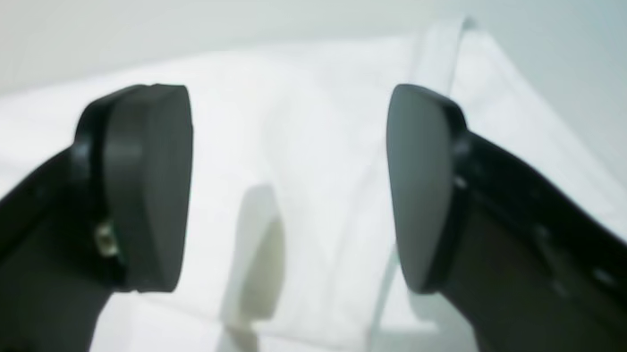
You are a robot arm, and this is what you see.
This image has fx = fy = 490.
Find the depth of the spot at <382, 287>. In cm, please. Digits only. 19.1
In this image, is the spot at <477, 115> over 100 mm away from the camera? Yep
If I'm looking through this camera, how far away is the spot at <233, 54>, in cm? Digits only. 23.1
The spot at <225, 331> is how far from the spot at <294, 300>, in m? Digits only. 0.030
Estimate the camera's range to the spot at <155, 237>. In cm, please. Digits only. 8.8
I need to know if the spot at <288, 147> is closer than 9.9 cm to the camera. Nope
